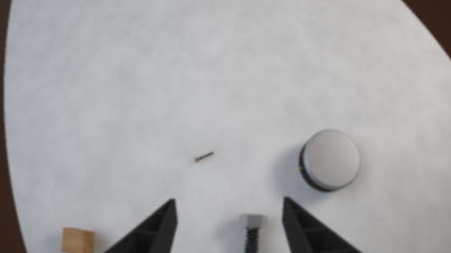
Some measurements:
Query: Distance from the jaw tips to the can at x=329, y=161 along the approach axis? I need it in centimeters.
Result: The can at x=329, y=161: 18 centimeters.
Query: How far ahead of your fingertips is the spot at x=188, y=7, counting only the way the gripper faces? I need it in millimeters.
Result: That'd be 382 millimeters.
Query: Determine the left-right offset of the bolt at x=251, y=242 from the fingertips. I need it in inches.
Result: Just about 1 inch to the right.
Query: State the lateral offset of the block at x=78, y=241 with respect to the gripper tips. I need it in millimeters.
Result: Close to 194 millimeters to the left.
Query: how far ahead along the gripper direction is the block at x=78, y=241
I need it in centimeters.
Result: Approx. 11 centimeters.
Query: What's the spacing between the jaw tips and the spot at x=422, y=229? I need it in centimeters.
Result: The spot at x=422, y=229 is 38 centimeters away.
